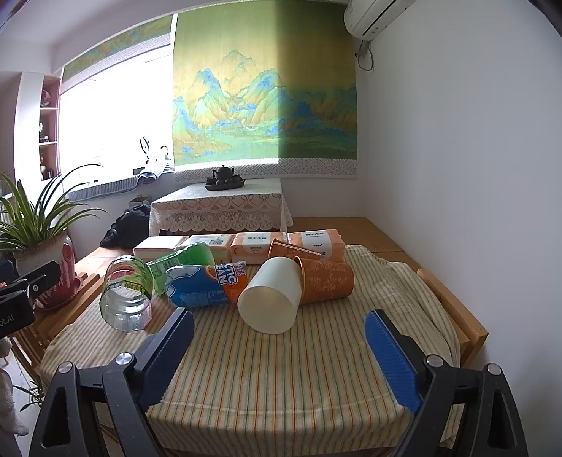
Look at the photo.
- Need depth of point x=188, y=392 from the camera.
- 18.8 centimetres
- So how far away from us is point x=371, y=172 in this picture?
- 170.7 centimetres
- please estimate depth for point x=283, y=314
- 26.9 centimetres
- If I drew a straight line from point x=371, y=172 to point x=224, y=324, how long would it be?
- 171.0 centimetres
- Checking: how far is point x=141, y=215 from my camera right now?
- 129.2 centimetres
